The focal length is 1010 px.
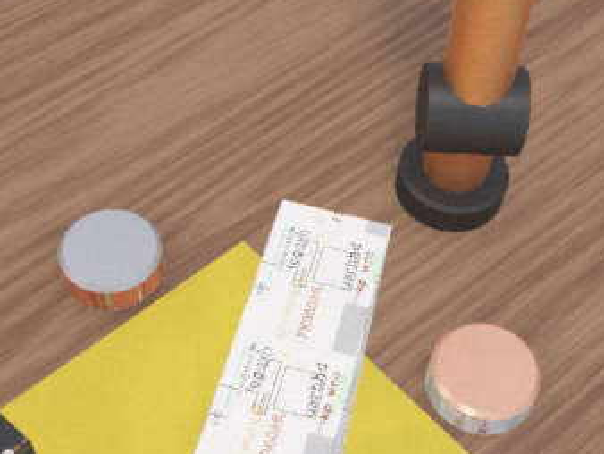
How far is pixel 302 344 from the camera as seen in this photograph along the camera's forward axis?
1.500 ft

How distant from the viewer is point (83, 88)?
97.5 cm

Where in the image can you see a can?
(111,260)

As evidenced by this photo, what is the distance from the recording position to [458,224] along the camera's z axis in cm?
88.0

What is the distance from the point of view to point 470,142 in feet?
2.665

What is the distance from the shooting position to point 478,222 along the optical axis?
0.886 m
